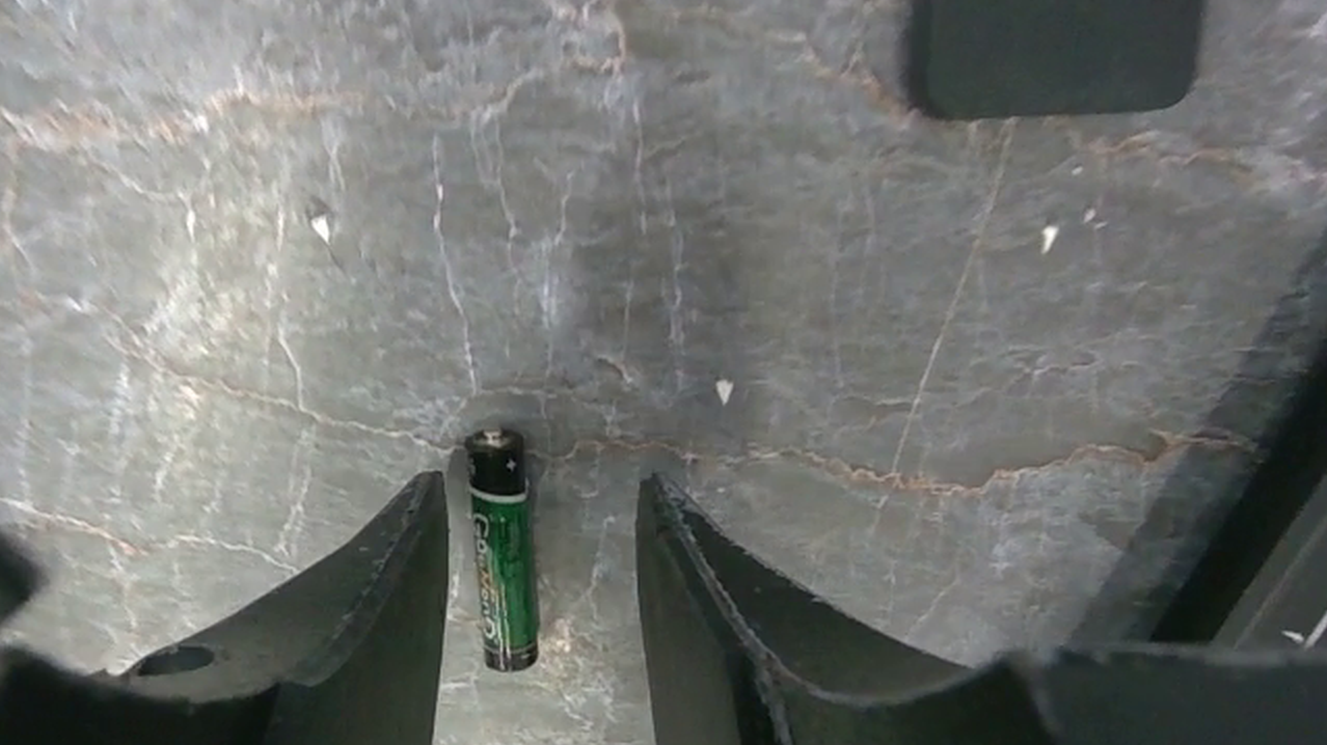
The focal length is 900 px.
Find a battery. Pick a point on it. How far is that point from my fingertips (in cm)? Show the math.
Where the fingertips would meet: pixel (542, 490), depth: about 15.0 cm
Battery: pixel (493, 447), depth: about 15.2 cm
Ahead = object depth - fingertip depth = 15.2 - 15.0 = 0.2 cm
Right of the fingertips: about -0.8 cm
Down from the fingertips: about -0.7 cm
Distance = sqrt(ahead^2 + right^2 + down^2) = sqrt(0.2^2 + (-0.8)^2 + (-0.7)^2) = 1.1 cm
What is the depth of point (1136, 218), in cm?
14.4
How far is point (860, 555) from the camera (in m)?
0.161
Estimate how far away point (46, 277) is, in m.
0.150
